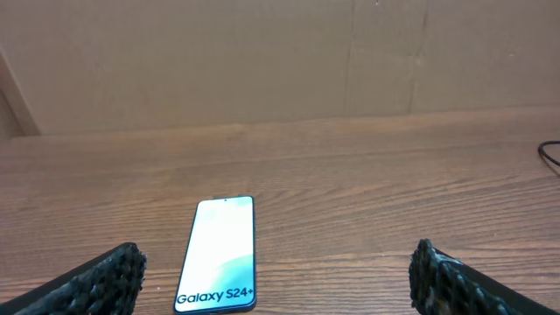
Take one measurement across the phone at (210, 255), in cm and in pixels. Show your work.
Real size ≈ 7.5 cm
Opposite edges: (185, 255), (255, 255)
Apparent size = 255 - 185 = 70 px
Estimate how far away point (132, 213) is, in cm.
37.9
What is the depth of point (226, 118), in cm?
62.1
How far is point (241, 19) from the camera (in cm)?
53.0
